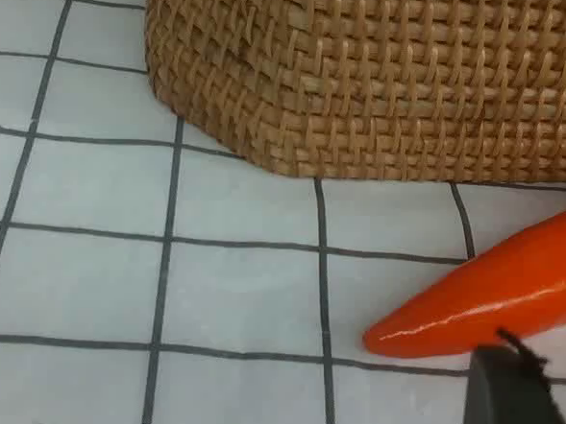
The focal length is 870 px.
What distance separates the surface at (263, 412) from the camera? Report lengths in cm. ~23.1 centimeters
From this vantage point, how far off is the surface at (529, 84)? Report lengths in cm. ~27.9 centimeters
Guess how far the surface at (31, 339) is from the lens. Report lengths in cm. ~23.5 centimeters
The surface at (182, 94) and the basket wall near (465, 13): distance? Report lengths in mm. ~101 millimeters
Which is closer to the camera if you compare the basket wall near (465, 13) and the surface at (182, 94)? the basket wall near (465, 13)
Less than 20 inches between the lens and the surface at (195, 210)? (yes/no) yes
